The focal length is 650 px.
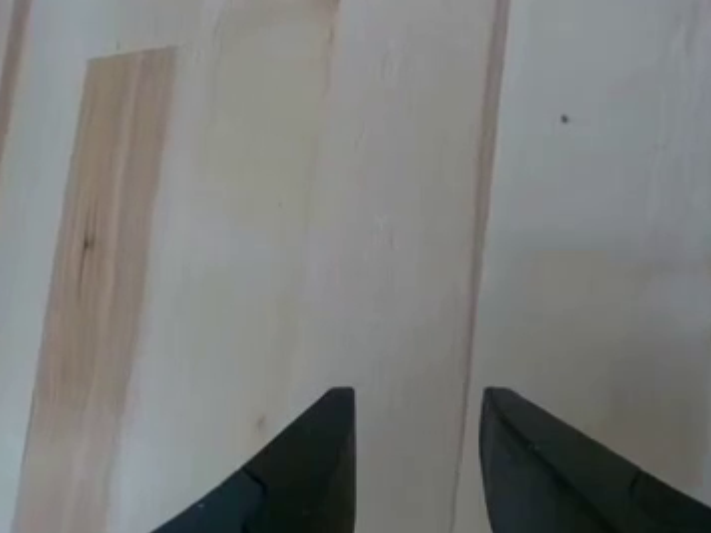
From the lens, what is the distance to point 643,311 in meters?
0.119

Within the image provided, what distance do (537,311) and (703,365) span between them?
3.1 centimetres

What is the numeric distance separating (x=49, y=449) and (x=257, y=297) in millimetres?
82

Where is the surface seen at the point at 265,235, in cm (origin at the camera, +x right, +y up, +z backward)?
(-2.2, 0.8, -16.1)

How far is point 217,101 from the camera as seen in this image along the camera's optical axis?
0.177 metres

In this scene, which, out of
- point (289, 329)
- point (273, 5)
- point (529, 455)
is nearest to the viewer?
point (529, 455)

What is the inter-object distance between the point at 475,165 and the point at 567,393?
5.1 cm

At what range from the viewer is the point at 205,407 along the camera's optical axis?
161 millimetres

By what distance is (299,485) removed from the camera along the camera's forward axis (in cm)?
6.8

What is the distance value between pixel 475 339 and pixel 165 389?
0.084m

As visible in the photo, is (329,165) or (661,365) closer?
(661,365)

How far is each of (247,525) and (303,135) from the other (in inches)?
4.57

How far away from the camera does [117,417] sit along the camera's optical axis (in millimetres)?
173

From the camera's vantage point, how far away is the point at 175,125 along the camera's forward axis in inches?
7.17

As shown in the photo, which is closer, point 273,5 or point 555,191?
point 555,191

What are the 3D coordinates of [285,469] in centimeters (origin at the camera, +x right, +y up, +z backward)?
(-0.8, -2.3, -7.2)

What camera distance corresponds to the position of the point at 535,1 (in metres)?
0.140

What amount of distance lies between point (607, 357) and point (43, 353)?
0.158 meters

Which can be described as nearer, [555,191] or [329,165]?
[555,191]

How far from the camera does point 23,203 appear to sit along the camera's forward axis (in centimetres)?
20.7

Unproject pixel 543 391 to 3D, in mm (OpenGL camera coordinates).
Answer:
(37, -24, -124)

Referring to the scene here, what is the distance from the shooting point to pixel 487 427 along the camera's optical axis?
9.6 centimetres

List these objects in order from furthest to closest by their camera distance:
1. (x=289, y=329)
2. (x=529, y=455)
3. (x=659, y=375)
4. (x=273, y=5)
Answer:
(x=273, y=5) → (x=289, y=329) → (x=659, y=375) → (x=529, y=455)
